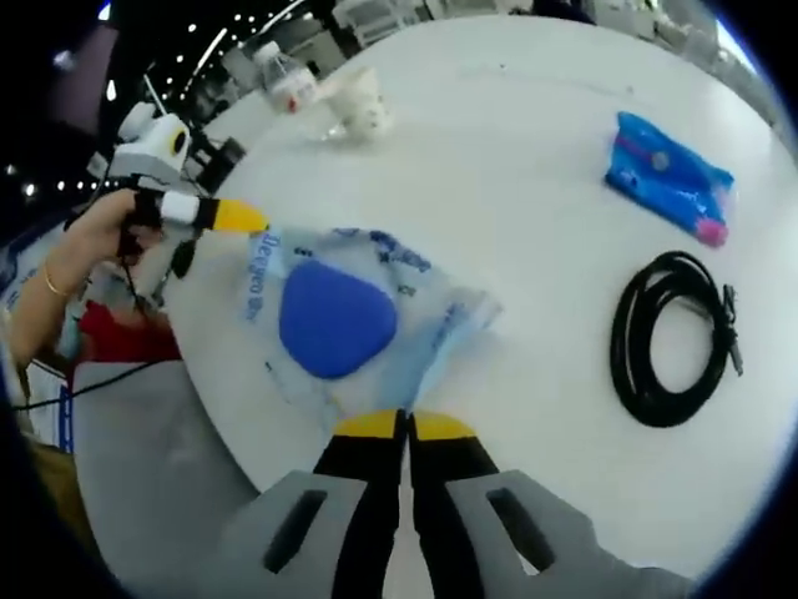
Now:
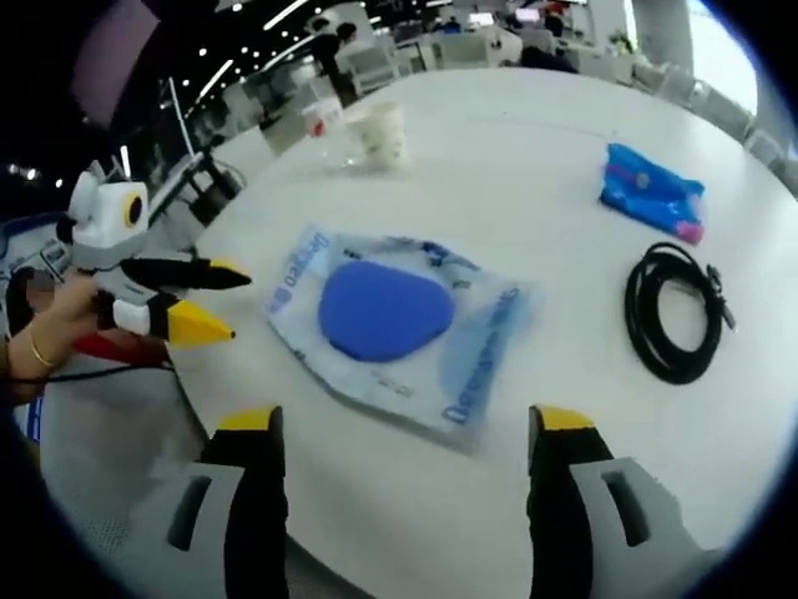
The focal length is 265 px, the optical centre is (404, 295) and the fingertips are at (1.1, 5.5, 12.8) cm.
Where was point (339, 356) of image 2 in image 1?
[297, 370]
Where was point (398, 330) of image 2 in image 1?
[343, 344]
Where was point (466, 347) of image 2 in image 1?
[404, 369]
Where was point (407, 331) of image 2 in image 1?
[350, 346]
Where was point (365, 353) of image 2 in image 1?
[316, 369]
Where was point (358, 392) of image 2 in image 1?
[311, 409]
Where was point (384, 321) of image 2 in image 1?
[331, 335]
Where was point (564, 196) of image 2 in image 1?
[558, 173]
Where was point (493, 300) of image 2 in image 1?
[439, 312]
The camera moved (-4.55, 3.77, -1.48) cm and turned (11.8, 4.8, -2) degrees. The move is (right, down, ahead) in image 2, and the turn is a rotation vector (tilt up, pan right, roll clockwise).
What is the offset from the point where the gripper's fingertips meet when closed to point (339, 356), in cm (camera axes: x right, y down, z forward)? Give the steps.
In image 1: (297, 370)
Lens distortion: too large to triangulate
Depth: about 17.6 cm
Right of the camera: about -4.5 cm
Down from the camera: about 4.2 cm
From the fingertips = (right, down, depth) - fingertips = (-4.5, 4.2, 17.6) - (1.1, 5.5, 12.8) = (-5.6, -1.3, 4.8) cm
Between the fingers? no
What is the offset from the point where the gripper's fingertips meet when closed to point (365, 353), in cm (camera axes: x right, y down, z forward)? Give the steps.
In image 1: (316, 369)
Lens distortion: small
Corrected for the turn = (316, 369) rotated by (-11.8, -4.8, 2) degrees = (278, 432)
Shift in x = 278 - 365 = -87 px
Pixels from centre = 278 - 404 = -126 px
Depth = (focal length * move right - pixels from centre * move ahead) / shift = (265 * (-4.55) - (-126) * (-1.48)) / (-87) = (-1205.75 - 186.48) / (-87) = -1392.23 / (-87) = 16.0 cm
Right of the camera: about -2.4 cm
Down from the camera: about 3.7 cm
From the fingertips = (right, down, depth) - fingertips = (-2.4, 3.7, 16.0) - (1.1, 5.5, 12.8) = (-3.5, -1.8, 3.2) cm
Between the fingers? no
